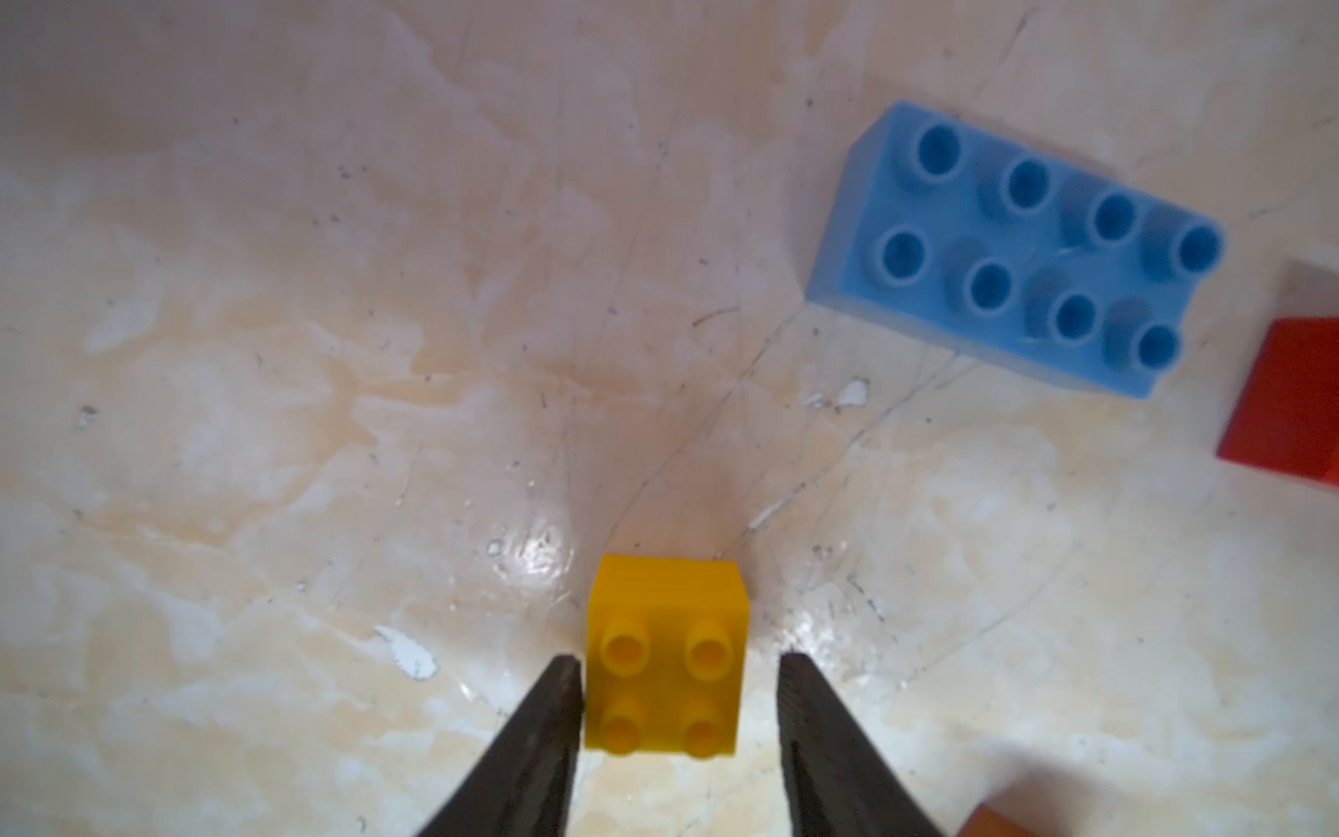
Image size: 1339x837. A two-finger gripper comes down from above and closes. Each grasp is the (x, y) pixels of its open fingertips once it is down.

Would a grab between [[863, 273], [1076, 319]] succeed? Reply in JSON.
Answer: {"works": false, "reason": "too_narrow"}

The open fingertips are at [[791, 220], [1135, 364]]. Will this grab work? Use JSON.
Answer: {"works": true}

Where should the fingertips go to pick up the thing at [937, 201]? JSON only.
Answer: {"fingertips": [[931, 402], [1034, 121]]}

